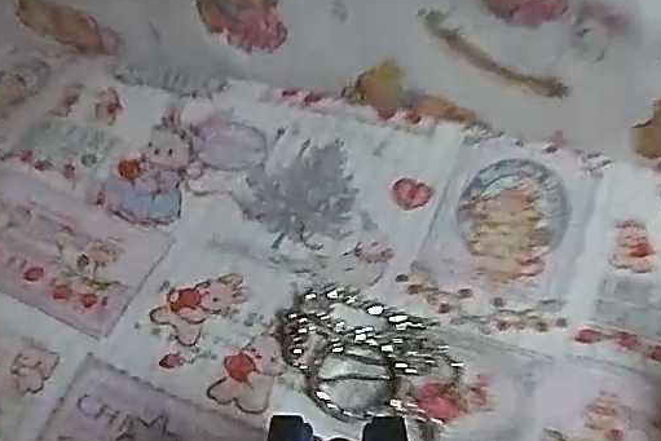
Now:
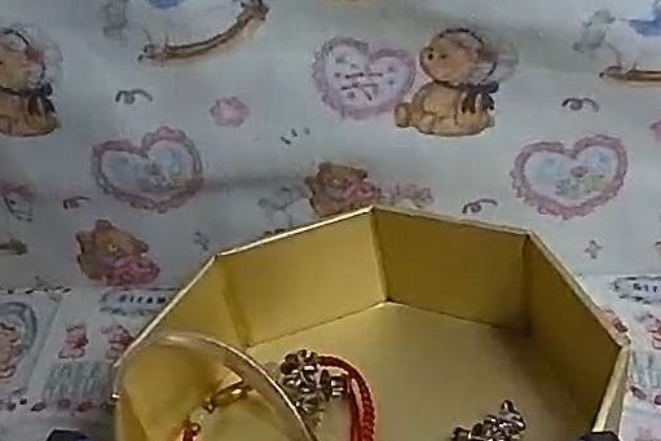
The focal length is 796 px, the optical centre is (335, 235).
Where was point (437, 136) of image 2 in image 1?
out of view
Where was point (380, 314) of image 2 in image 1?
out of view
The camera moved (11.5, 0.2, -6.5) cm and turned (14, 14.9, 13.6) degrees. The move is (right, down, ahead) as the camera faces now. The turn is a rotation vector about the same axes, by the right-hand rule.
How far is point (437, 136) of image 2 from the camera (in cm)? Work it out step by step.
In image 1: out of view, so can't triangulate
Depth by eye ≈ 23.3 cm
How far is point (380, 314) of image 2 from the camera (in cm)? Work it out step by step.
In image 1: out of view, so can't triangulate
Depth by eye ≈ 25.1 cm
